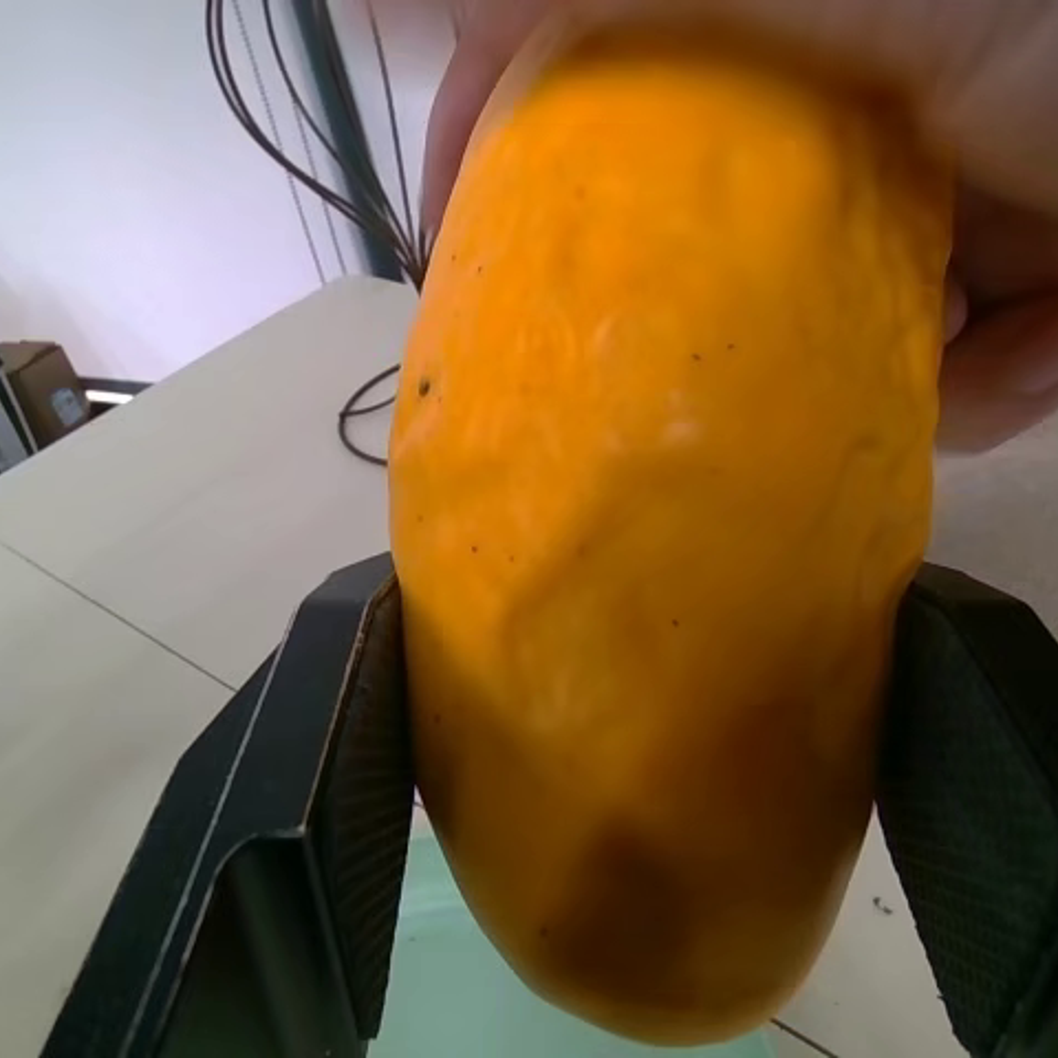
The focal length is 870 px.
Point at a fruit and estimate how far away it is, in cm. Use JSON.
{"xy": [666, 552], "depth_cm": 6.4}
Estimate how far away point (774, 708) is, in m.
0.068
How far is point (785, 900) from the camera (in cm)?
7.3
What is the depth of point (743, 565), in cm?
6.5
